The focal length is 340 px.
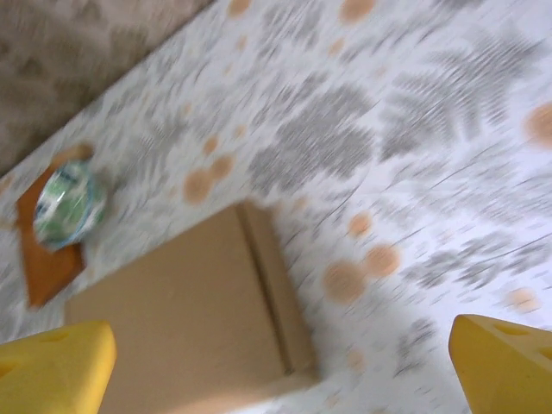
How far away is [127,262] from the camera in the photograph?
45.4cm

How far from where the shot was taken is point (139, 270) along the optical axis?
0.35 meters

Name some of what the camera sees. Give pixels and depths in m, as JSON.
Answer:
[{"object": "paper box", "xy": [181, 319], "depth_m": 0.315}]

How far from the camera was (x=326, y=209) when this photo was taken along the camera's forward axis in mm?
338

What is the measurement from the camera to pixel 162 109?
495mm

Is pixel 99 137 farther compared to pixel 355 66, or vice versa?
pixel 99 137

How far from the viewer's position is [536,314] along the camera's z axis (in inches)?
9.52

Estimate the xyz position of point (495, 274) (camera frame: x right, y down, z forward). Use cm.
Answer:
(16.9, 5.3, 25.9)

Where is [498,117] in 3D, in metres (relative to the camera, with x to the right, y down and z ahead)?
(0.187, -0.076, 0.284)

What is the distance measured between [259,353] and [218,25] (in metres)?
0.44

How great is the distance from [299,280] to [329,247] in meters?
0.04

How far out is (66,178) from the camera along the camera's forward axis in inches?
19.45

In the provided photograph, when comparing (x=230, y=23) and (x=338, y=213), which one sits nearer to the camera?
(x=338, y=213)

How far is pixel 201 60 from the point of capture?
1.578 ft

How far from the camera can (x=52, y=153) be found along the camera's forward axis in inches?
24.19

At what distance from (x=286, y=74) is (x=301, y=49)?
3.5 cm

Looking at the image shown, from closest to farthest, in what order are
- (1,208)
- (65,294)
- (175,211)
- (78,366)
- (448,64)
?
(78,366) → (448,64) → (175,211) → (65,294) → (1,208)

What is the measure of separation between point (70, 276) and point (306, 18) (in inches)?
18.88
